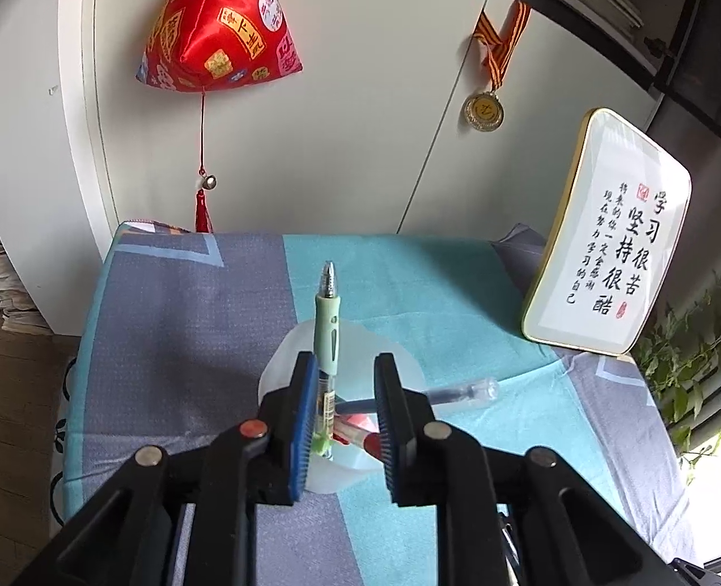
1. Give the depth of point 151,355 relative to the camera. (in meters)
0.217 meters
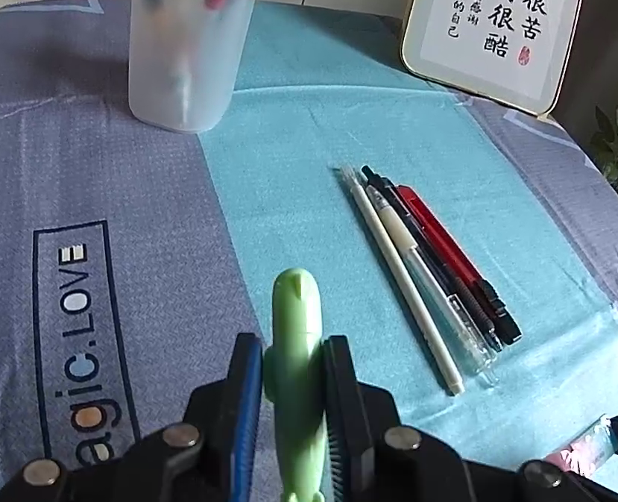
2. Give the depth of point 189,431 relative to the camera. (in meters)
0.080 meters
